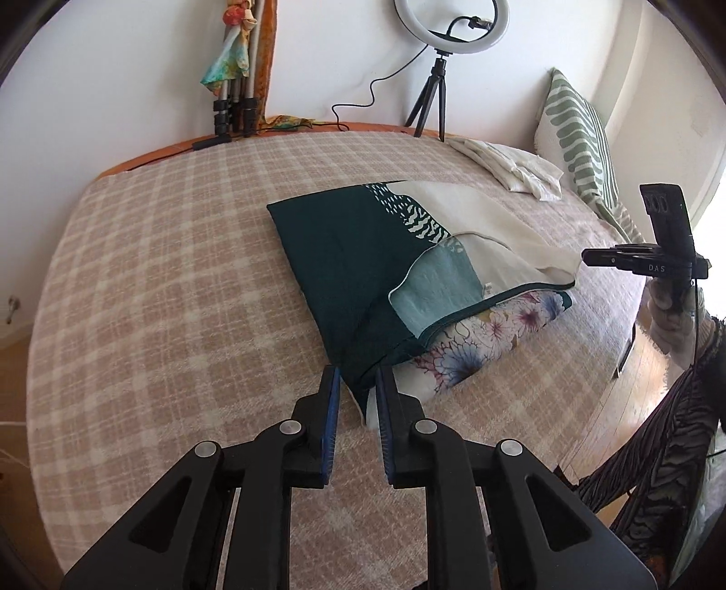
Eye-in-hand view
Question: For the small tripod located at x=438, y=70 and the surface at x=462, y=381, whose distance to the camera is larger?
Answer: The small tripod located at x=438, y=70

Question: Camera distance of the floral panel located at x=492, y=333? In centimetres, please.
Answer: 19.0 centimetres

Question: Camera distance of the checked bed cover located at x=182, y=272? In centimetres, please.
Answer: 19.5 centimetres

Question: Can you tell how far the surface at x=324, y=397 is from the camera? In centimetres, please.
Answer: 8.9 centimetres

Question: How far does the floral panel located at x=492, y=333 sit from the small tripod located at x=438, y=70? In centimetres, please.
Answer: 56.0 centimetres

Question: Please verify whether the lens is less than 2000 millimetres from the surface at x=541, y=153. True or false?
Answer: True

